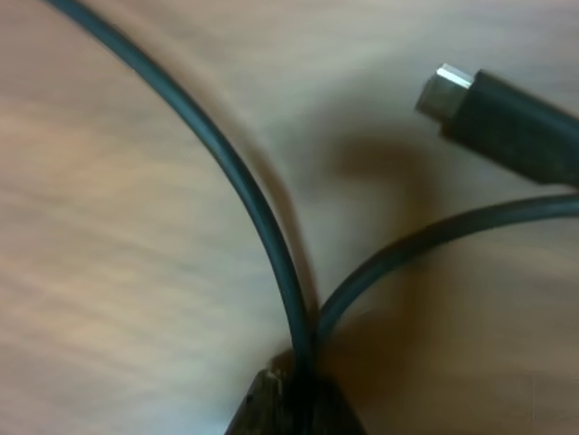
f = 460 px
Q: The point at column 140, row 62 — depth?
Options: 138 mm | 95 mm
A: 95 mm
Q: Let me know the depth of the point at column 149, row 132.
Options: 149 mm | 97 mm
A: 97 mm
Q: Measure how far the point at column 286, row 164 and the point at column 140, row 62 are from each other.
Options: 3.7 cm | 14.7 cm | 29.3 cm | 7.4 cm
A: 3.7 cm
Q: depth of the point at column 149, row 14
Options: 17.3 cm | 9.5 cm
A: 9.5 cm
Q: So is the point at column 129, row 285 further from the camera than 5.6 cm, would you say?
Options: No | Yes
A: Yes
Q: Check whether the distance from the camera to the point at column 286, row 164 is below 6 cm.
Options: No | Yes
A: No
